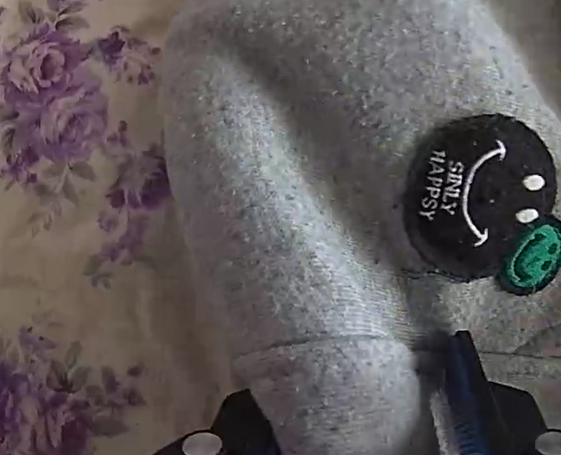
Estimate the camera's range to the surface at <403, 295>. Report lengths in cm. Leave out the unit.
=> 9.0
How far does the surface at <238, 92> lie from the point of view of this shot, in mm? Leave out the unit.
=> 88
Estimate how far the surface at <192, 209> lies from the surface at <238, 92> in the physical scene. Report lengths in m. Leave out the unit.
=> 0.022
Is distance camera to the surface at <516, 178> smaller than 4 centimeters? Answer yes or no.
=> No
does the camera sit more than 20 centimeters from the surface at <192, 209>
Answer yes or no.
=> No
